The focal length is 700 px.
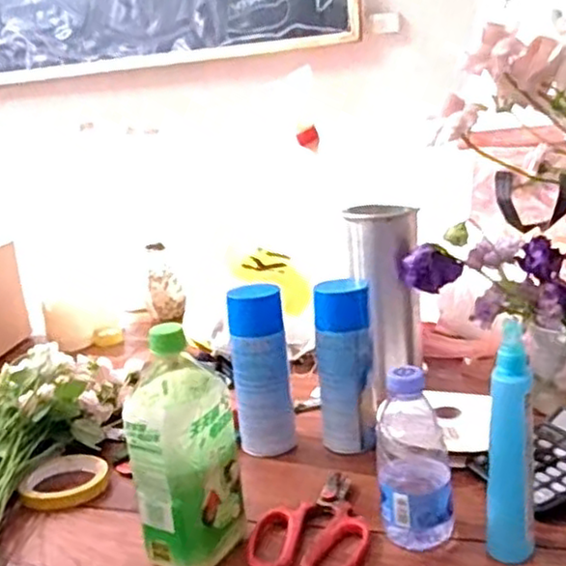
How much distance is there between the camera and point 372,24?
1718 millimetres

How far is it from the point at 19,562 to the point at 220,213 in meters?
1.446

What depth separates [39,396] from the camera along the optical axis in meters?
0.826

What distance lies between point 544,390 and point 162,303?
754mm

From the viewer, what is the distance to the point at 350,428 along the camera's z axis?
2.588ft

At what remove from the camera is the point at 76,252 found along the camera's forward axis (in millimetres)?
2163

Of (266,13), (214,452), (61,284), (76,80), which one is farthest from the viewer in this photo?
(61,284)

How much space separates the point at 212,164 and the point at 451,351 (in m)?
1.144

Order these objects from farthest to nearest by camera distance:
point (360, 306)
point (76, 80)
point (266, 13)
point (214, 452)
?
point (76, 80) > point (266, 13) > point (360, 306) > point (214, 452)

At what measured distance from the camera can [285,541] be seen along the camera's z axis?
2.087 feet

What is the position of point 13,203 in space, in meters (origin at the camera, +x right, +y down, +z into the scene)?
(-0.828, -0.244, 2.151)

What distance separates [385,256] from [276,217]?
1097 mm

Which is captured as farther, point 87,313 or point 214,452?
point 87,313

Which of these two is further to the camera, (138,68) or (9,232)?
(9,232)

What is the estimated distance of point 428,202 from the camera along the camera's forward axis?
1.828m

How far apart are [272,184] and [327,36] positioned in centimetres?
41.9

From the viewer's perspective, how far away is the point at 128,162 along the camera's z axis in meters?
2.038

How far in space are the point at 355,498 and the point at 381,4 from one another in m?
1.344

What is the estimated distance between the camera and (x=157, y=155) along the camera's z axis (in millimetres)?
2022

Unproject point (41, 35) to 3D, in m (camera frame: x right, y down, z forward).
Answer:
(-0.663, -0.679, 1.936)

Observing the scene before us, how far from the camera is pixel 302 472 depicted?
0.808 m

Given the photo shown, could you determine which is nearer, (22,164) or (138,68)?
(138,68)

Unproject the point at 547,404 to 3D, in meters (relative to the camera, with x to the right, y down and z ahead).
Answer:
(0.320, 0.147, 0.837)
